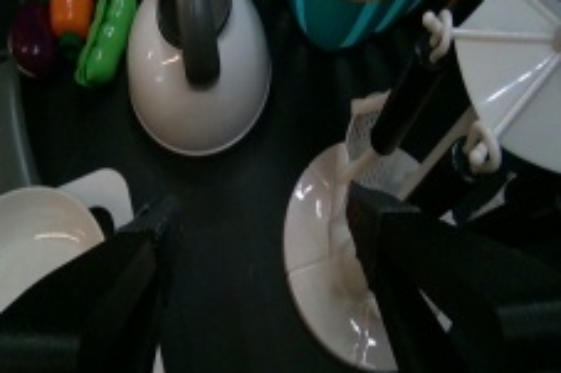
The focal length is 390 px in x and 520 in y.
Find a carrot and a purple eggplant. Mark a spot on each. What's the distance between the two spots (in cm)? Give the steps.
Carrot: at (72, 6), depth ≈ 33.7 cm
Purple eggplant: at (33, 43), depth ≈ 32.4 cm
Gap across the image ≈ 3.9 cm
Depth gap = 33.7 - 32.4 = 1.3 cm
Straight-line distance = √(gap across the image² + depth gap²) = √(3.9² + 1.3²) = 4.1 cm
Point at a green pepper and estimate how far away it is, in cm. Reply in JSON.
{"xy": [107, 40], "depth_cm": 32.8}
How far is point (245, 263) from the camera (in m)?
0.297
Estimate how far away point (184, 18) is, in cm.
24.4
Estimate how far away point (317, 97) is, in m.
0.346
